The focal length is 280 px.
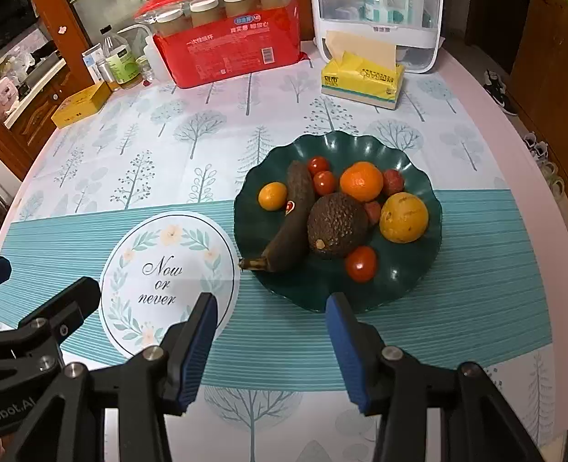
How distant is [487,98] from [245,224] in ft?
1.807

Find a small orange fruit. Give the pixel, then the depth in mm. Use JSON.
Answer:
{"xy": [273, 196], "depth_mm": 315}

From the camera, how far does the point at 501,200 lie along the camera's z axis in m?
0.305

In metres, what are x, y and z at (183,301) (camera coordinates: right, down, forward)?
(-0.113, 0.080, 0.295)

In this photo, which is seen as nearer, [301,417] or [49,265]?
[301,417]

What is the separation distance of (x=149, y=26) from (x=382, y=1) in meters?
0.451

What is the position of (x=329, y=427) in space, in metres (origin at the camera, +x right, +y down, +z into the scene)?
(0.044, 0.185, 0.214)

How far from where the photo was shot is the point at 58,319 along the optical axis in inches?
3.25

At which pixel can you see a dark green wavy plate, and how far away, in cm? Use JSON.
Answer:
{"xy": [408, 278], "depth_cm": 25.5}

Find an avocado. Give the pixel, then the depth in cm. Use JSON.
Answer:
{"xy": [337, 225], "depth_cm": 24.9}

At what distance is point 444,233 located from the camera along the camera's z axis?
0.296 m

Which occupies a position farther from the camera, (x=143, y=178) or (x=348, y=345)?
(x=143, y=178)

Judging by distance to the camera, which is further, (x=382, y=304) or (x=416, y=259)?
(x=416, y=259)

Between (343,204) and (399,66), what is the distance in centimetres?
34.0

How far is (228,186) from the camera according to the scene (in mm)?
369

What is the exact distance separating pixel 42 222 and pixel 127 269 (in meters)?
0.283

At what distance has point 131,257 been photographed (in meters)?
0.332

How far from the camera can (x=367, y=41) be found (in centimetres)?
39.6

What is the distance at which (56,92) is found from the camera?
1.115 metres

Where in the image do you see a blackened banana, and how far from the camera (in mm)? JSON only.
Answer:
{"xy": [293, 222], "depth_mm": 282}

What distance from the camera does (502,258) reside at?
26.7 centimetres

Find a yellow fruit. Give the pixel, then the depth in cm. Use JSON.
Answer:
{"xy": [404, 217], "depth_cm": 25.8}
